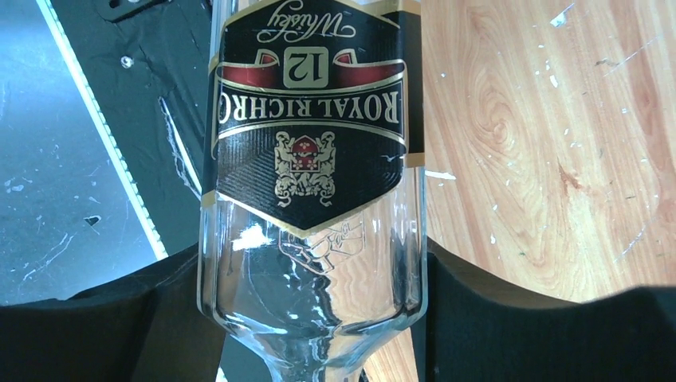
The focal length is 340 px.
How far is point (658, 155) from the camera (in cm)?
24.7
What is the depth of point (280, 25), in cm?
9.1
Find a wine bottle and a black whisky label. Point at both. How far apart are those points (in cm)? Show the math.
Wine bottle: pixel (313, 280), depth: about 8.5 cm
Black whisky label: pixel (316, 139), depth: about 8.8 cm
Offset in the image plane: about 3.5 cm
Depth offset = 8.8 - 8.5 = 0.3 cm
Distance = sqrt(offset in the image plane^2 + depth offset^2) = sqrt(3.5^2 + 0.3^2) = 3.5 cm
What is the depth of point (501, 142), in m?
0.257
